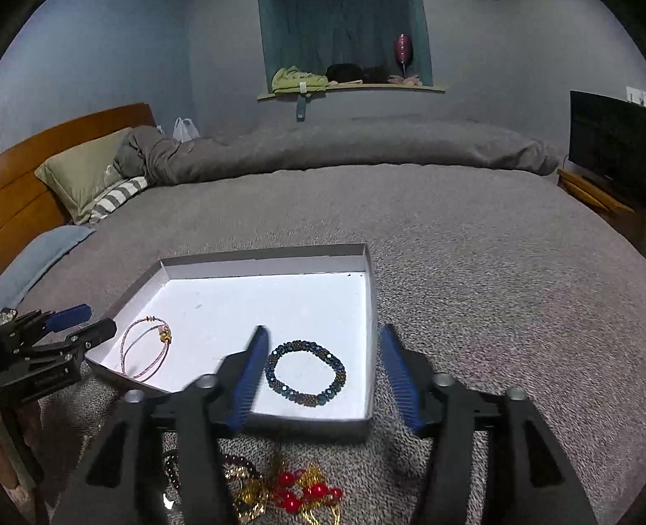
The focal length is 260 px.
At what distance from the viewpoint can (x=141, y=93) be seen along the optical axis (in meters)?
1.229

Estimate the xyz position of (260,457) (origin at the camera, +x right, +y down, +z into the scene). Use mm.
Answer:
(-41, 126, 128)

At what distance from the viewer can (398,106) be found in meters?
1.842

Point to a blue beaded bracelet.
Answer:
[306, 373]

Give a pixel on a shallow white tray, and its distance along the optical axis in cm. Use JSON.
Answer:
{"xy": [370, 296], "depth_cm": 21.7}

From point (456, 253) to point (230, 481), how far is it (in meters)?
0.334

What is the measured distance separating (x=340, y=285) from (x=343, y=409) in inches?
5.51

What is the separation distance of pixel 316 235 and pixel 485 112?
7.700 ft

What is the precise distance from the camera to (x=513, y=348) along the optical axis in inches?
6.47

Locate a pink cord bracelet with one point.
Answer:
[129,350]

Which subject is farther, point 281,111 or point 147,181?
point 281,111

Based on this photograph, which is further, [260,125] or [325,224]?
[260,125]

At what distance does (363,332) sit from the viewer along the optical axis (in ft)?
0.708

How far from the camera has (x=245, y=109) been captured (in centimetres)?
197.1

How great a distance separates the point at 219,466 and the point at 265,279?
10.45 inches

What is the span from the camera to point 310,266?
295mm

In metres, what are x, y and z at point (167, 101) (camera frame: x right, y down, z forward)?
(-1.274, -1.330, 1.526)

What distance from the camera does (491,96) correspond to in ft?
5.132

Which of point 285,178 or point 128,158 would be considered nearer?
point 285,178

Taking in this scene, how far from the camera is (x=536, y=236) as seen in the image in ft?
1.005
